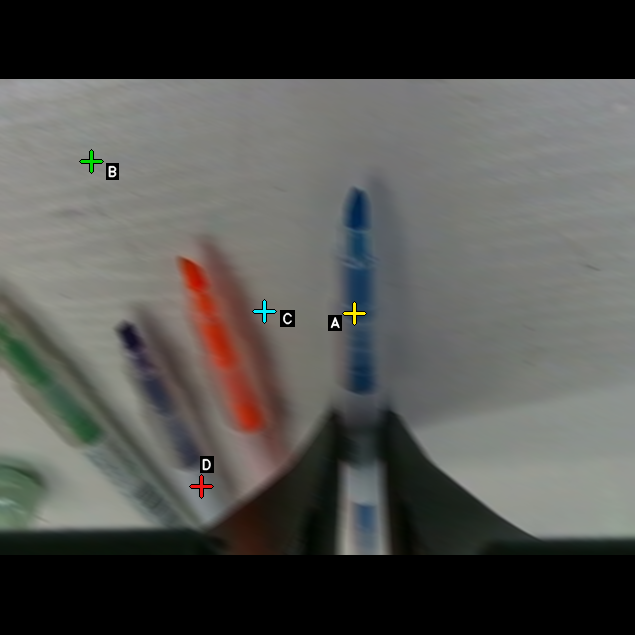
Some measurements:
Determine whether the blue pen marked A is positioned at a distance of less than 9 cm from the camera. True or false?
false

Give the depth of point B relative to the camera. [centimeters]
9.9 cm

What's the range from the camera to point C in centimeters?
12.1 cm

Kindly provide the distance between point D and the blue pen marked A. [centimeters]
7.5 cm

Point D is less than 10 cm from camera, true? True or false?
false

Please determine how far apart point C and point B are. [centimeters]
4.1 cm

